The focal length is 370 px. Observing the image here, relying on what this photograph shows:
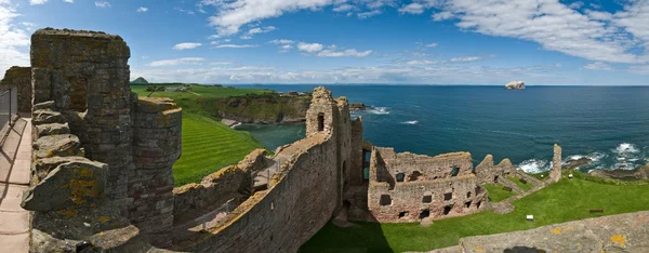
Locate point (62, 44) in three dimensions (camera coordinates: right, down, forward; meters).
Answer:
(-5.49, -1.71, 7.84)

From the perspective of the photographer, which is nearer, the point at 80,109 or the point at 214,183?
the point at 80,109

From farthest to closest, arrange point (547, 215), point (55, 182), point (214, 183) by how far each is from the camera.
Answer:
point (547, 215) → point (214, 183) → point (55, 182)

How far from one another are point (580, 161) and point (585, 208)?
39.8m

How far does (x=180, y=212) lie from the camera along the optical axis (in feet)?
45.4

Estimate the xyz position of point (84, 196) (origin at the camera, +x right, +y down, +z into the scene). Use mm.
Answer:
(-3570, 1040, 5586)

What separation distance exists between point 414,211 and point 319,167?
9.01 metres

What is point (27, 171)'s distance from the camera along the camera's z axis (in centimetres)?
866

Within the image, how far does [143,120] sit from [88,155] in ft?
4.42

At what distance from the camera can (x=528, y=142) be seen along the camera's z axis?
262 feet

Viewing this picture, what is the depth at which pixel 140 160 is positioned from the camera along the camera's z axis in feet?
29.6

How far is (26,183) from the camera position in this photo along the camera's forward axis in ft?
26.3

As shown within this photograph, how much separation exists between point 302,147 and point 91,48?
15.3m

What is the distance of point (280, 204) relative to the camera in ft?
55.3

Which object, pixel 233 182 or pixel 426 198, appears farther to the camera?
pixel 426 198

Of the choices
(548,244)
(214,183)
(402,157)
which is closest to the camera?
(548,244)

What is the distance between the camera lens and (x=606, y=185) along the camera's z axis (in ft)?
98.7

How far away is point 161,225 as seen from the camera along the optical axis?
9906mm

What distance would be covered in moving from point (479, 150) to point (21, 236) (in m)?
73.5

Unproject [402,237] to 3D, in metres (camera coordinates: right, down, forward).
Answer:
(5.20, 7.35, 24.86)

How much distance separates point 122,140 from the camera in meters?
8.53

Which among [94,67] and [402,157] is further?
[402,157]

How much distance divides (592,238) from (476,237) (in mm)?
2298
